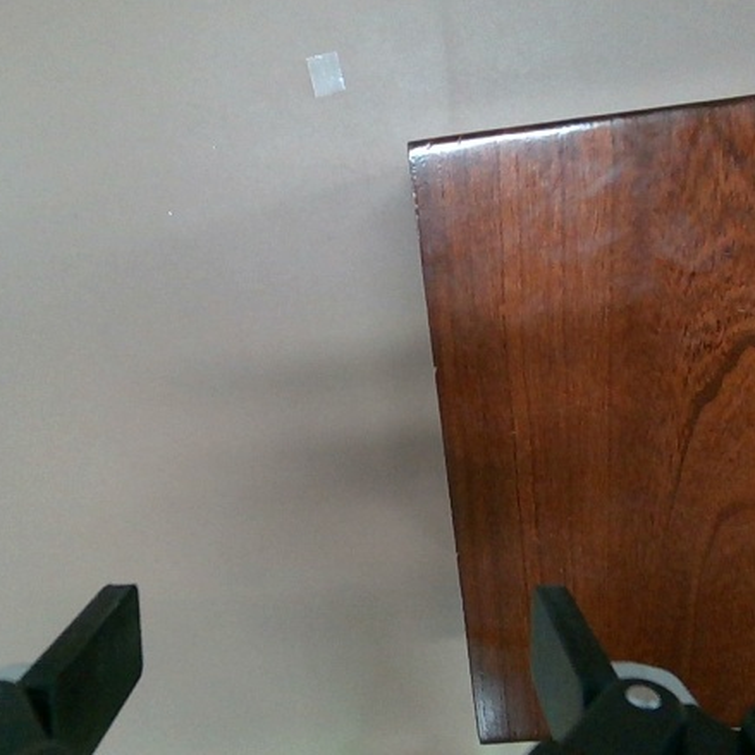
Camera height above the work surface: 0.328 m
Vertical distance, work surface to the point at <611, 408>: 0.000 m
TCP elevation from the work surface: 0.182 m
